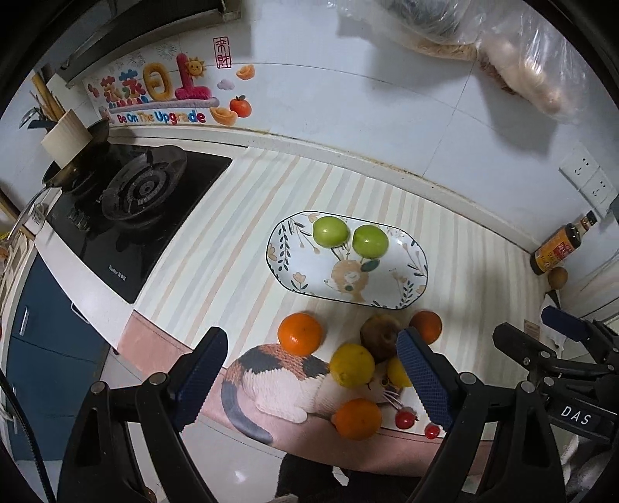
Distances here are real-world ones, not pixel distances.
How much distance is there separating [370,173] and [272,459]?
120.0 centimetres

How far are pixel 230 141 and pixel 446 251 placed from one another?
589mm

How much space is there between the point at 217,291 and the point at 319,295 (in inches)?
6.77

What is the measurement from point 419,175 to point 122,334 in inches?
27.18

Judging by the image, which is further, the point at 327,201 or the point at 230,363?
the point at 327,201

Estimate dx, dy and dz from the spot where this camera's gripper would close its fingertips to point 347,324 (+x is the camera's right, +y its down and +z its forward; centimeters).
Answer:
(5.8, 6.2, 23.4)

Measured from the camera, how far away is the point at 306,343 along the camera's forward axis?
30.5 centimetres

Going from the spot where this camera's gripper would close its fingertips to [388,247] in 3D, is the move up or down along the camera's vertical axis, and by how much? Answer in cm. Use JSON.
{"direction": "up", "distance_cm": 6.3}

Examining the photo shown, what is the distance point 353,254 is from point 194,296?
28.7 cm

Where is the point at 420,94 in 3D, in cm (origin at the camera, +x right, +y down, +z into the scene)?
(19.0, -29.4, 30.5)

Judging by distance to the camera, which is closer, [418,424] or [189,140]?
[418,424]

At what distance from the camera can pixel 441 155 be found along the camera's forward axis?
1.298 ft

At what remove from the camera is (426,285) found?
0.366 m

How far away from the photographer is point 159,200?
413 millimetres

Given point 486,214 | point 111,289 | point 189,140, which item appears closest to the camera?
point 111,289

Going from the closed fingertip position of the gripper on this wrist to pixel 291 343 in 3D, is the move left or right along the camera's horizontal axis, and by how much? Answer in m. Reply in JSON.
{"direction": "left", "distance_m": 0.026}

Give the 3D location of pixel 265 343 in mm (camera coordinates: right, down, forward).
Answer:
(-70, 124, 345)

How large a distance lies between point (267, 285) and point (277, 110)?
377 millimetres

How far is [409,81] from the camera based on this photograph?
29.1 cm

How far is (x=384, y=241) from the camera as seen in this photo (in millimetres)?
376

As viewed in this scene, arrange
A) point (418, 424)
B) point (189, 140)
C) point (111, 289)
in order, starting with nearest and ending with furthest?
point (418, 424)
point (111, 289)
point (189, 140)

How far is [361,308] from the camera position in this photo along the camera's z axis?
376 mm

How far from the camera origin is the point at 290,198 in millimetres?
471

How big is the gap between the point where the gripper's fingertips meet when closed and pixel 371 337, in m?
0.210

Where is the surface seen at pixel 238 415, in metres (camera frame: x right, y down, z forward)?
(-0.109, 0.229, 0.291)

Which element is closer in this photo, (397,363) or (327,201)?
(397,363)

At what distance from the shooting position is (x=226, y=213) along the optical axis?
448 mm
